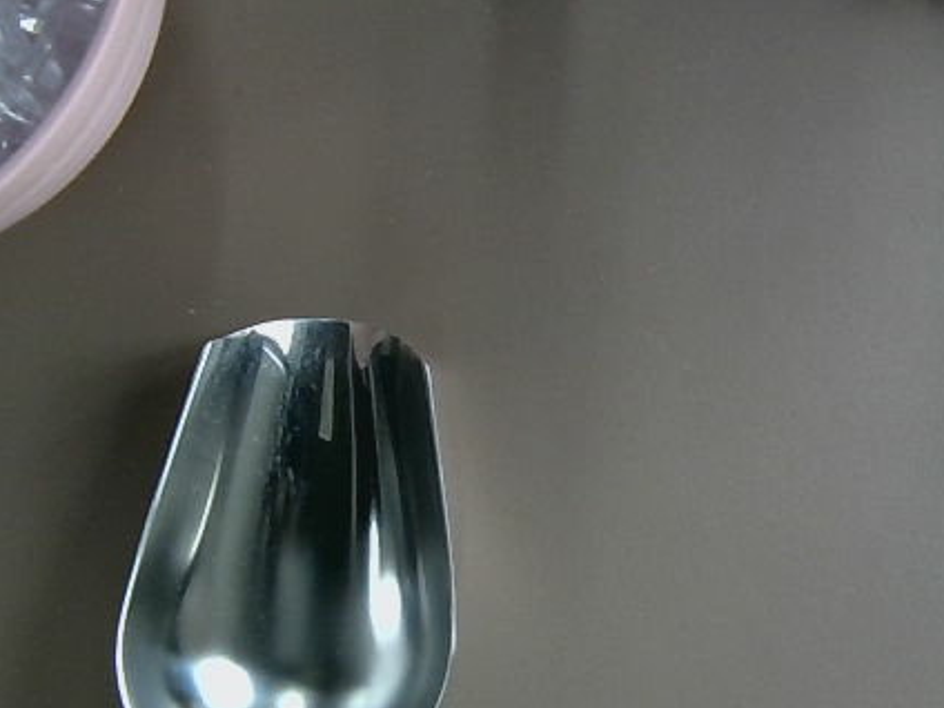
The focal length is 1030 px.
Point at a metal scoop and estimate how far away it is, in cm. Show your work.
Location: (288, 613)
Edge pixels: (119, 638), (453, 638)
Apparent size = 453 − 119 = 334 px
Physical size ≈ 9.7 cm
Distance from the camera = focal length × physical size / apparent size = 1030 × 9.7 / 334 = 29.9 cm
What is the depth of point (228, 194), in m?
0.335
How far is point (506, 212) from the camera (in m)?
0.338
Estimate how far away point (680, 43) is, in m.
0.338
